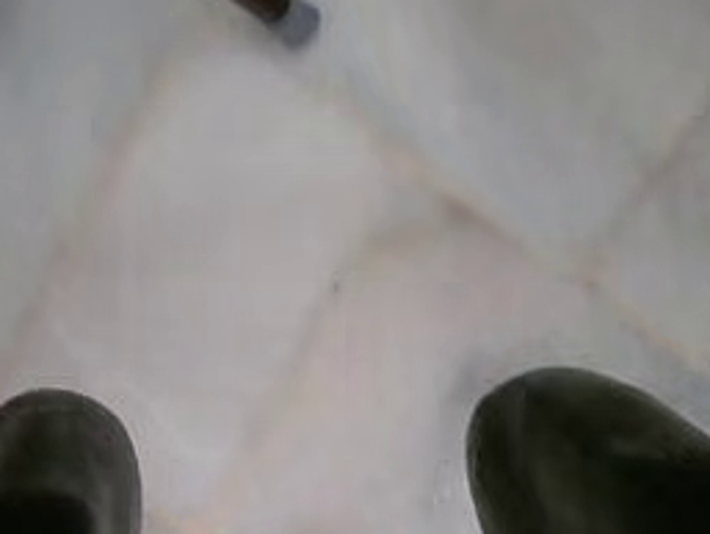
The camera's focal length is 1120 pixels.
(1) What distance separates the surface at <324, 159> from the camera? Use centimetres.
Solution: It's roughly 69.0 centimetres from the lens.
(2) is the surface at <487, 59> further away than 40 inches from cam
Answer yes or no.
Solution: No.
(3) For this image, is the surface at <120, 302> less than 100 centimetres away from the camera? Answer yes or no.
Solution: Yes.
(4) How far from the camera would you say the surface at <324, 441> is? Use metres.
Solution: Roughly 0.651 metres.
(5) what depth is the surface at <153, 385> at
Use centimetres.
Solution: It's about 64.0 centimetres away.
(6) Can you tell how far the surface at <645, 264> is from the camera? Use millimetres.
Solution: Looks like 712 millimetres.
